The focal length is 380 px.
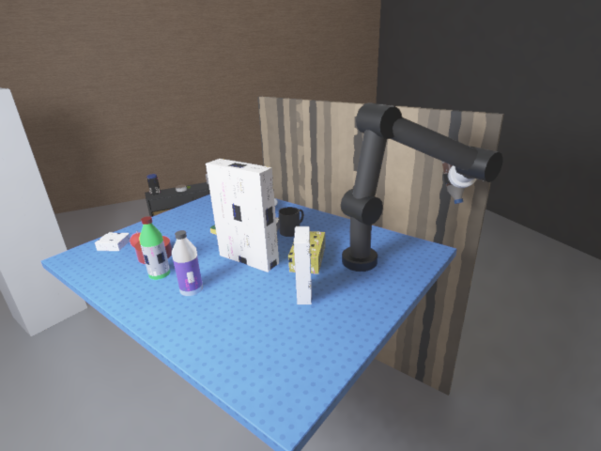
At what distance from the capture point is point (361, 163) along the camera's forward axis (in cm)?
105.8

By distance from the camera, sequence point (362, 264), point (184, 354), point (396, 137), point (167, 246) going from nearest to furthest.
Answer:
1. point (184, 354)
2. point (396, 137)
3. point (362, 264)
4. point (167, 246)

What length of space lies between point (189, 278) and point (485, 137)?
1085 millimetres

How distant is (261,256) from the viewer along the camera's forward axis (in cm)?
115.9

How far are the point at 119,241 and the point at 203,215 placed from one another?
352mm

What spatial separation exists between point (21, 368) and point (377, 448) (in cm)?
195.0

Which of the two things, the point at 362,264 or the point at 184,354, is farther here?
the point at 362,264

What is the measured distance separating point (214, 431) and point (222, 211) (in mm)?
1122

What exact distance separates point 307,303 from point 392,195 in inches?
31.04

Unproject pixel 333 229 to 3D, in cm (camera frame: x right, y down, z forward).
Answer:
(12.5, 1.6, 141.5)

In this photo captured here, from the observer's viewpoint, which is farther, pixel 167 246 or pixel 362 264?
pixel 167 246

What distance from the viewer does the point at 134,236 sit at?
4.304ft

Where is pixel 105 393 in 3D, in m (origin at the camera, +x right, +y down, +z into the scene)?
(-0.994, 0.855, 1.926)

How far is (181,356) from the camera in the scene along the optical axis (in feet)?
2.847

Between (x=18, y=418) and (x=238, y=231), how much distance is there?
1.608 m

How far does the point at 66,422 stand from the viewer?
1.783m

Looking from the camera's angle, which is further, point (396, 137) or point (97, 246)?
point (97, 246)

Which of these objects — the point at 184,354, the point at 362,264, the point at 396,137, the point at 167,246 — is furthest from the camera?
the point at 167,246

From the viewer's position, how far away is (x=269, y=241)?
1.143 m

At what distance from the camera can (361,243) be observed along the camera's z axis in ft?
3.717

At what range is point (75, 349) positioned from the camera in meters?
2.218

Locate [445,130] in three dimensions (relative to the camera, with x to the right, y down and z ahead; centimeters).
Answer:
(53.2, -34.9, 138.3)

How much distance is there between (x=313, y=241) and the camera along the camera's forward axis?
3.975 feet
